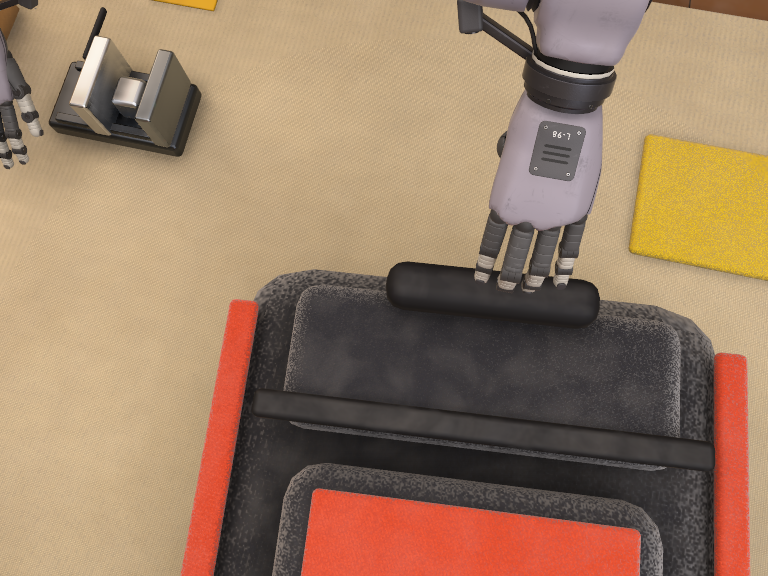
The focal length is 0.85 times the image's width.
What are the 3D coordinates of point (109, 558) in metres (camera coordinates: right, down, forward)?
(-0.379, 0.373, 0.906)

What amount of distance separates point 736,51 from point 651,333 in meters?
0.639

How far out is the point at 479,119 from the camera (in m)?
1.048

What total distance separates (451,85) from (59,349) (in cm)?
73.3

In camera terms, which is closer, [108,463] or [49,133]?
[108,463]

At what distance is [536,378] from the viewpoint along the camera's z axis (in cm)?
68.0

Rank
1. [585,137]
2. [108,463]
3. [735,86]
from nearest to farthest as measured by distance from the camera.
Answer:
[585,137] < [108,463] < [735,86]

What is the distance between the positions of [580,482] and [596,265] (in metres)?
0.384

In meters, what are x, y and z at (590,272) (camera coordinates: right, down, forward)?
(0.309, -0.023, 0.980)

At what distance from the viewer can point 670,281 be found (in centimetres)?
97.2

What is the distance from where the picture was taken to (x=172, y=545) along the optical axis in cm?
90.7

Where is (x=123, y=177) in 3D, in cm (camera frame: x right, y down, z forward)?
(-41.5, -17.6, 104.6)

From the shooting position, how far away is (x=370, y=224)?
1.012m

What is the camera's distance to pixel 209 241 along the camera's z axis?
1014 mm

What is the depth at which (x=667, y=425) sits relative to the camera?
0.665 meters

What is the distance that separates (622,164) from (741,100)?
0.731ft

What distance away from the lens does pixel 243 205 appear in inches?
40.43

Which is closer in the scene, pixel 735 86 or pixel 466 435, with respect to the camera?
pixel 466 435

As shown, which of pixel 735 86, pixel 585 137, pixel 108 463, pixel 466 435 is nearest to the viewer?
pixel 585 137

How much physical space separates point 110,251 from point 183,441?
0.317 meters

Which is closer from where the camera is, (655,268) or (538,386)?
(538,386)

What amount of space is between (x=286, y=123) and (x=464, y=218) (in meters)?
0.327

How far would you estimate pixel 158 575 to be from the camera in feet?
2.946
